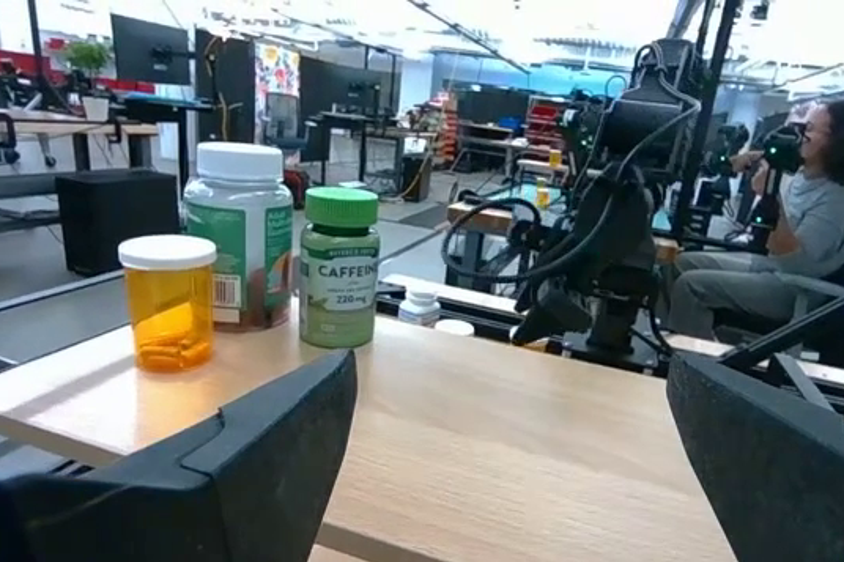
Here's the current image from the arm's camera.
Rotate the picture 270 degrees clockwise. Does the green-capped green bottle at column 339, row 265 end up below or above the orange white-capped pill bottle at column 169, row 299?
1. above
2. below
1
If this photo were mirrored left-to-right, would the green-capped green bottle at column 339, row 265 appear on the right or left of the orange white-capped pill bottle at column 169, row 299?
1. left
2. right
1
